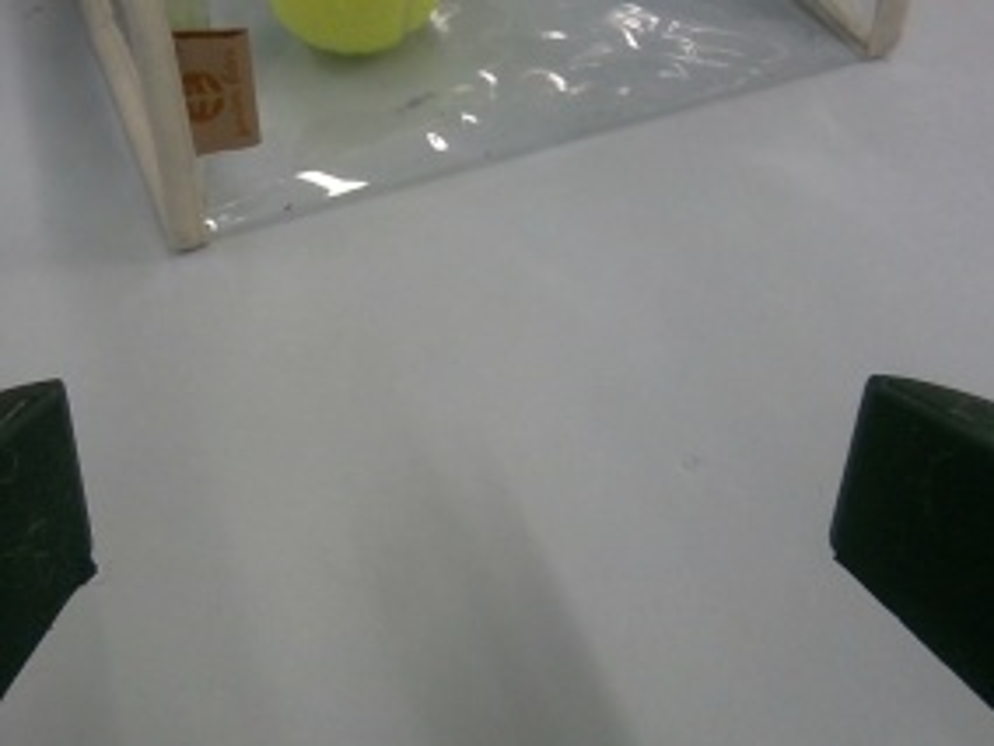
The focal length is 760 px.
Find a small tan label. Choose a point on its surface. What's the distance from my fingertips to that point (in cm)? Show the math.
Where the fingertips would meet: at (464, 464), depth ≈ 11.2 cm
Small tan label: at (211, 50), depth ≈ 17.4 cm
Ahead = object depth - fingertip depth = 17.4 - 11.2 = 6.2 cm
Right of the fingertips ≈ -5.3 cm
Down from the fingertips ≈ -9.1 cm
Total distance = √(ahead² + right² + down²) = √(6.2² + (-5.3)² + (-9.1)²) = 12.2 cm
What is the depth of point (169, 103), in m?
0.178
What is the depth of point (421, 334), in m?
0.198
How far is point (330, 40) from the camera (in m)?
0.247
